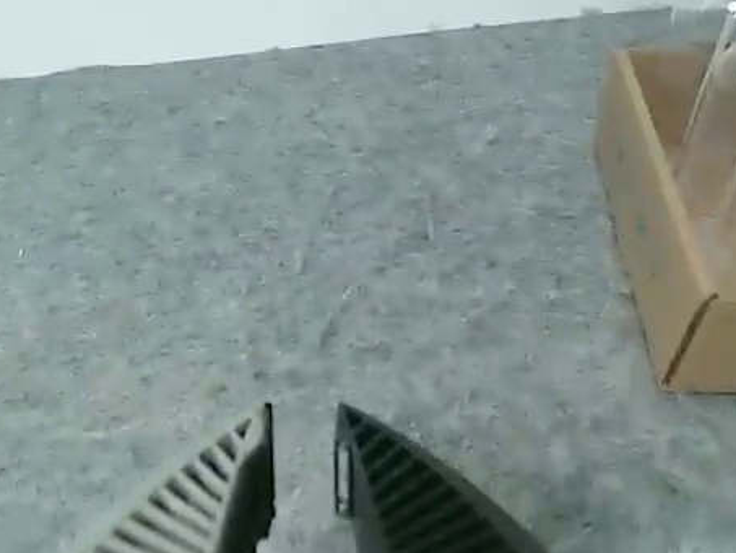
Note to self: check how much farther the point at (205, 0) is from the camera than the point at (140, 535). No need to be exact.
About 36 cm.
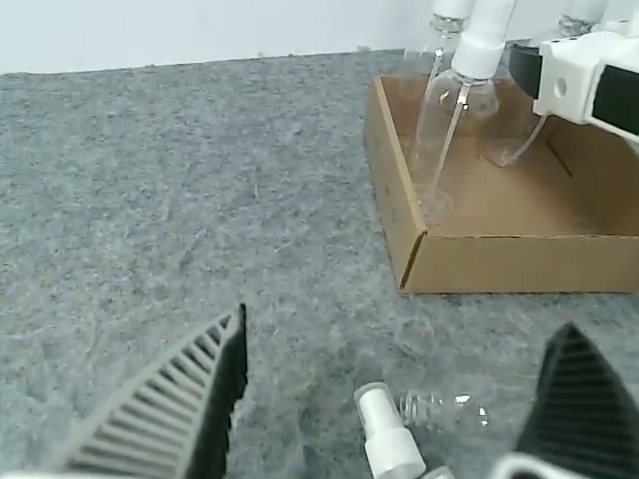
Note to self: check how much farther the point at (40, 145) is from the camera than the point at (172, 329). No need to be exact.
About 11 cm.
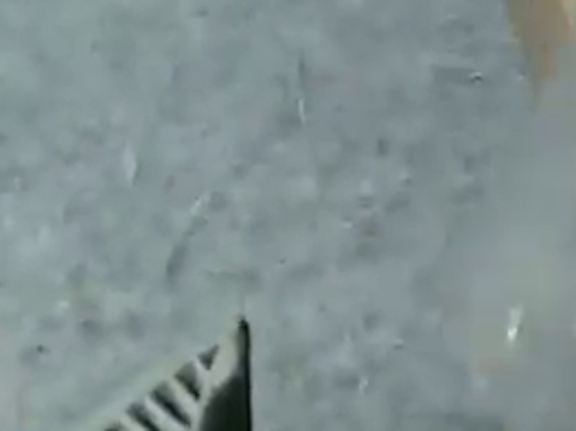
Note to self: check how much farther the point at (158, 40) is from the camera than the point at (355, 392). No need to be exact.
About 13 cm.
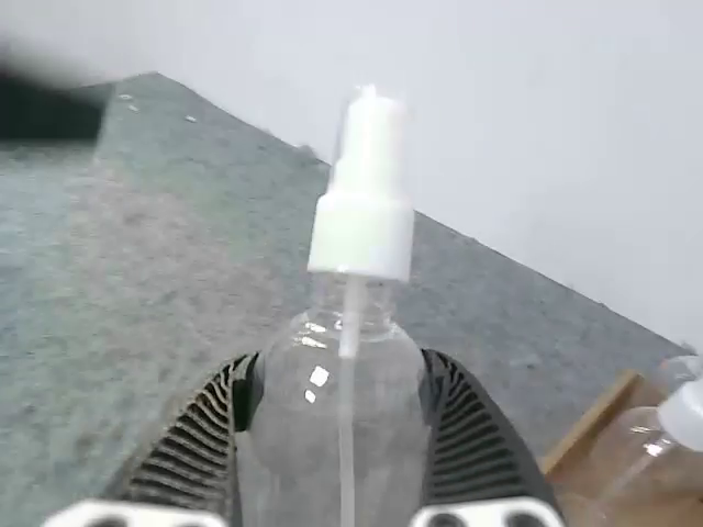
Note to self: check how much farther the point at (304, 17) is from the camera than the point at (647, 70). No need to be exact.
About 16 cm.
